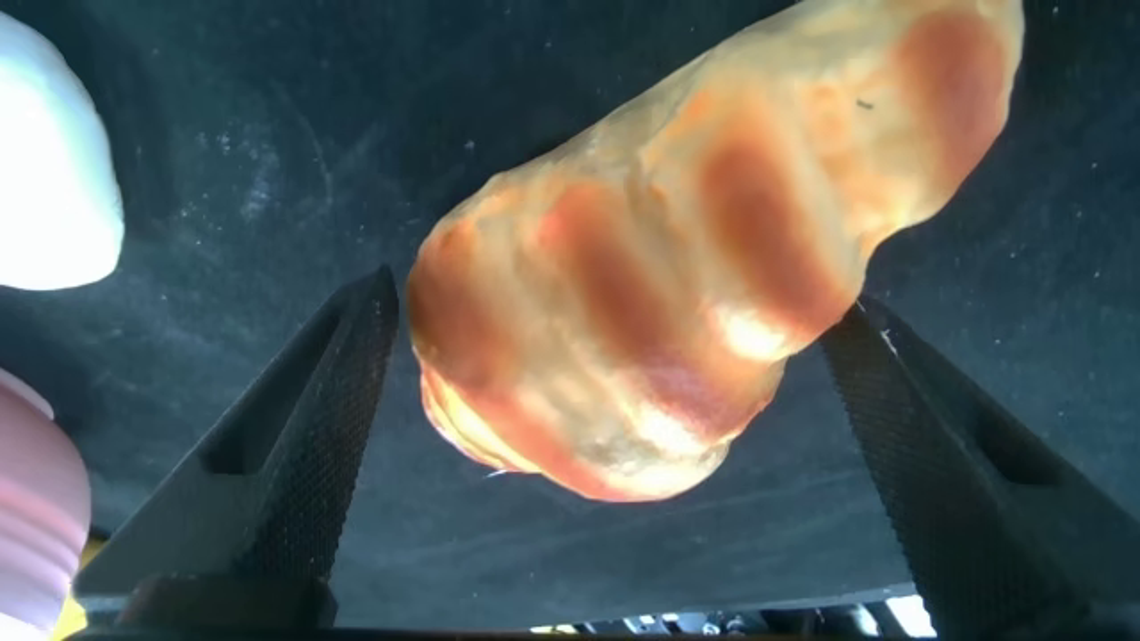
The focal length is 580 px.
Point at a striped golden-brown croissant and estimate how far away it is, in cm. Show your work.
Location: (647, 264)
Opposite edges: (613, 115), (841, 313)
Span in pixels = sqrt((841 - 613)**2 + (313 - 115)**2) = 302 px
Physical span ~ 5.0 cm
Distance from the camera = focal length * physical span / span in pixels = 580 * 5.0 / 302 = 9.6 cm
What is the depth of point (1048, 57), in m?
0.088
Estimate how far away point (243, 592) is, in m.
0.062
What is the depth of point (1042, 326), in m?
0.130
